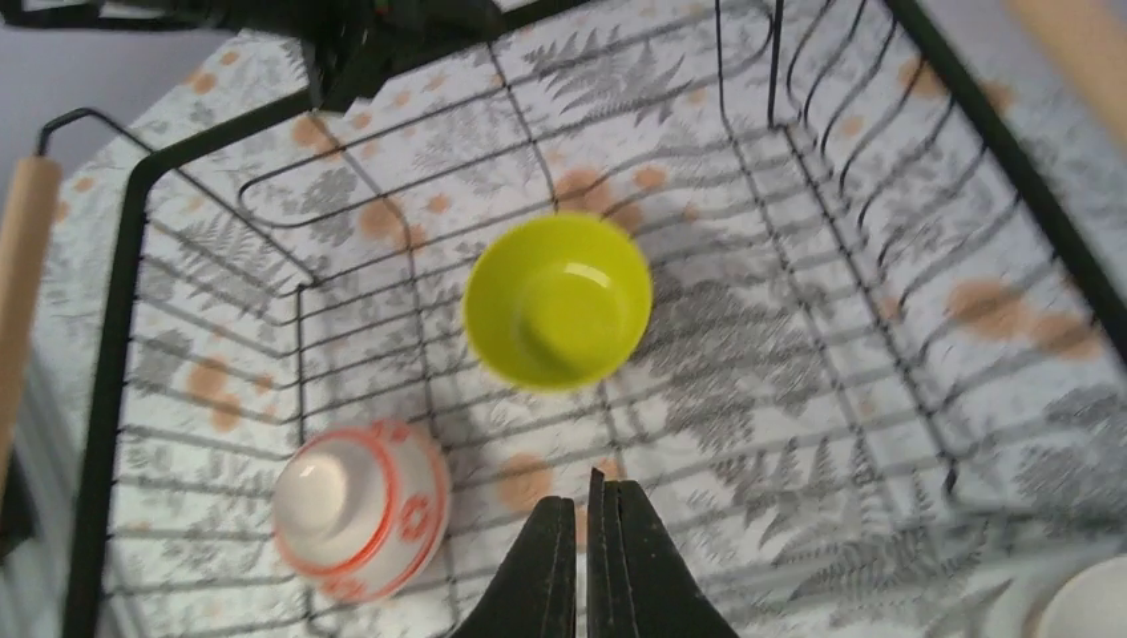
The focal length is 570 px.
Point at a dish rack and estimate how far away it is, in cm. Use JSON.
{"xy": [827, 499], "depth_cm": 32.6}
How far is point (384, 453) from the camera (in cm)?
32.4
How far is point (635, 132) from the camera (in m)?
0.452
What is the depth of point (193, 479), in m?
0.438
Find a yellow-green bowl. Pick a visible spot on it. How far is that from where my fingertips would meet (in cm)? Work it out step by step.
Where the fingertips would meet: at (577, 527), depth: about 9.5 cm
Yellow-green bowl: at (557, 302), depth: about 38.2 cm
Ahead = object depth - fingertip depth = 38.2 - 9.5 = 28.7 cm
Right of the fingertips: about -0.8 cm
Down from the fingertips: about -4.8 cm
Total distance = sqrt(ahead^2 + right^2 + down^2) = sqrt(28.7^2 + (-0.8)^2 + (-4.8)^2) = 29.1 cm
